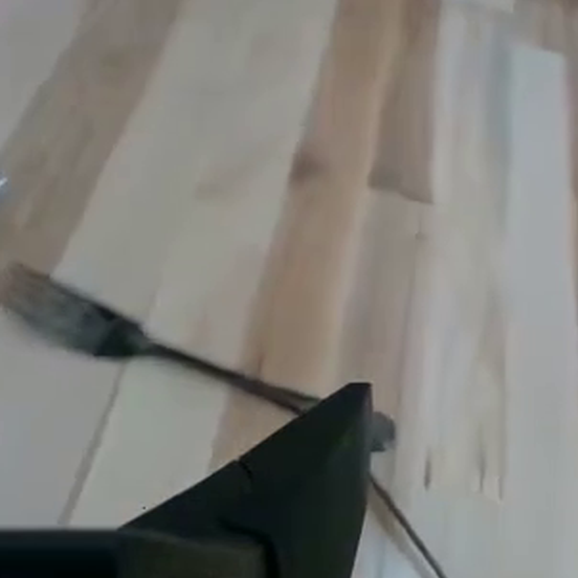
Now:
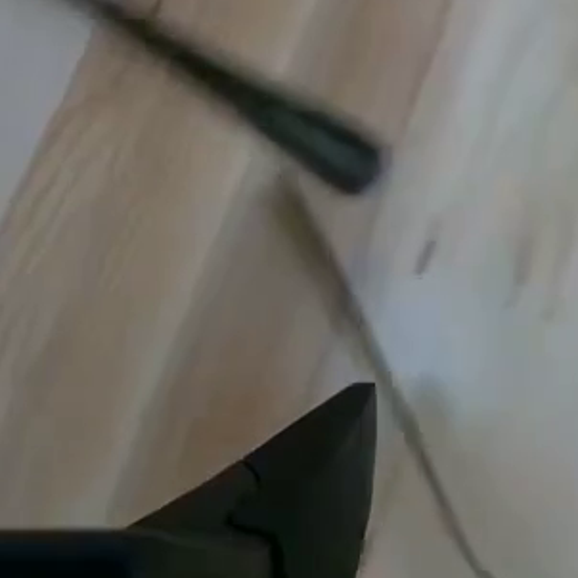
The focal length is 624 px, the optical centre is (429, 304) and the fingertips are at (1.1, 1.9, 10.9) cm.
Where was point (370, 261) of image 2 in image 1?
[397, 484]
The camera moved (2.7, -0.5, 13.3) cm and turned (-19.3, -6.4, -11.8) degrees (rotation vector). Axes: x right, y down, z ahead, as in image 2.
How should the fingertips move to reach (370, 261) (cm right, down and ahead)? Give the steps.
Same point in image 1: (397, 484)
Lens distortion: small
With the camera's turn undone = (397, 484) rotated by (19.3, 6.4, 11.8) degrees = (453, 267)
Shift in x = 453 - 370 = 83 px
Pixels from centre = 453 - 429 = 24 px
Depth = (focal length × move right - pixels from centre × move ahead) / shift = (624 × 2.7 - 24 × 13.3) / 83 = (1684.8 - 319.2) / 83 = 1365.6 / 83 = 16.5 cm
Right of the camera = (x - centre x) × depth / focal length = (370 - 429) × 16.5 / 624 = -1.6 cm
Down from the camera = (y - centre y) × depth / focal length = (261 - 304) × 16.5 / 624 = -1.1 cm
Offset = (right, down, depth) - fingertips = (-1.6, -1.1, 16.5) - (1.1, 1.9, 10.9) = (-2.7, -3.0, 5.6) cm
Between the fingers? no
